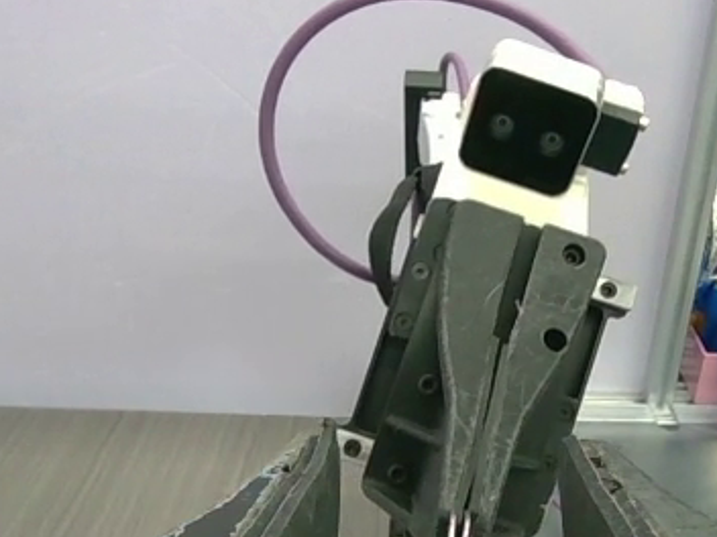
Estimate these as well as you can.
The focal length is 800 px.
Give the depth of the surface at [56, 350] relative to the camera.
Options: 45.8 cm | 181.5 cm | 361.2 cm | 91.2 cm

91.2 cm

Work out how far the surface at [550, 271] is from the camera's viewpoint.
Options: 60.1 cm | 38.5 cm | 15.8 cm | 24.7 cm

24.7 cm

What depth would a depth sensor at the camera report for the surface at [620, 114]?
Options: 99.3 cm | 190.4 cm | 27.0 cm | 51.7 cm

27.0 cm

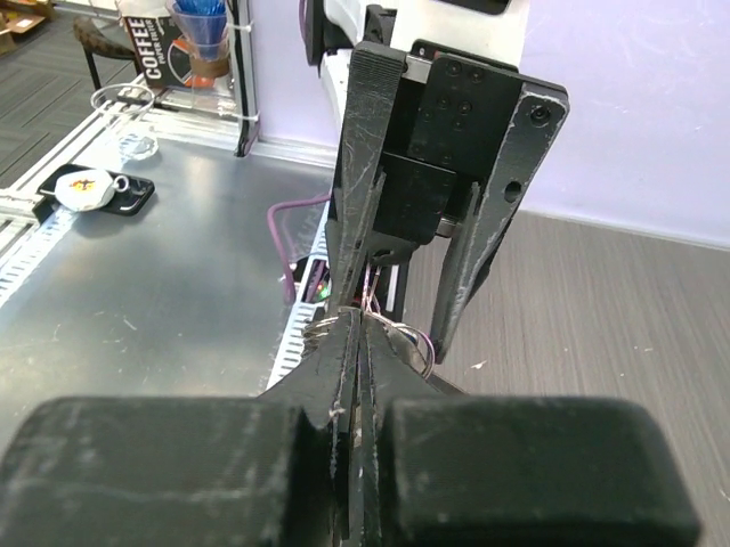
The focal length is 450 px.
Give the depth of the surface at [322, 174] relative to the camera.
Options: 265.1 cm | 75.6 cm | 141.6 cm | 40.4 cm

75.6 cm

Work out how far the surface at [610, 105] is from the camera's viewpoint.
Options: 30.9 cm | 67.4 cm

67.4 cm

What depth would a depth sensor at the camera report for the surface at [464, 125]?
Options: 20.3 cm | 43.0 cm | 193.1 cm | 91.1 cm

20.3 cm

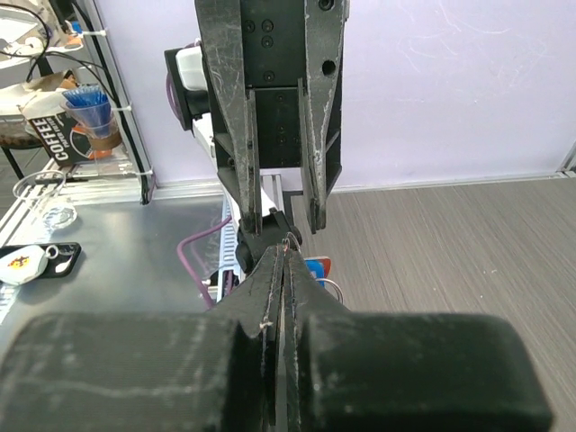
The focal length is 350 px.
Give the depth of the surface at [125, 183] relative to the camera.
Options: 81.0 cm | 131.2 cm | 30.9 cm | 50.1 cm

81.0 cm

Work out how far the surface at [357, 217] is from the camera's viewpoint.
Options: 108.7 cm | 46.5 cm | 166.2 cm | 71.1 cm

71.1 cm

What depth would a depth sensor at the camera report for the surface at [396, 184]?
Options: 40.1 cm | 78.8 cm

78.8 cm

